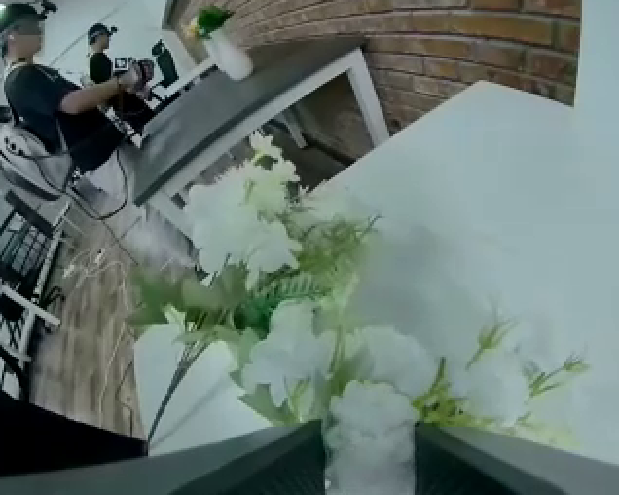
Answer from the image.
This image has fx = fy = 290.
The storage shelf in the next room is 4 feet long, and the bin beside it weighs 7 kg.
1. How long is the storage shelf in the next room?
4 feet
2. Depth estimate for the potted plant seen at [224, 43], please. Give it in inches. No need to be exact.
38
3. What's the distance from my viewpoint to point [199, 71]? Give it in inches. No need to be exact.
74
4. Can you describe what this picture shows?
A gripper's dark jaws are close to a bunch of white artificial-looking flowers with green leaves on a white surface, with people wearing headgear seated at a table in the background.
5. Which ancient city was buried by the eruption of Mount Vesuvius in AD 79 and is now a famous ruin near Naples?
Pompeii
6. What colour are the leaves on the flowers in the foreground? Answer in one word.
Green
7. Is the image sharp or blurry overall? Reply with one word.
Blurry
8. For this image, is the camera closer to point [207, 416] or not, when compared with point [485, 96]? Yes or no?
yes
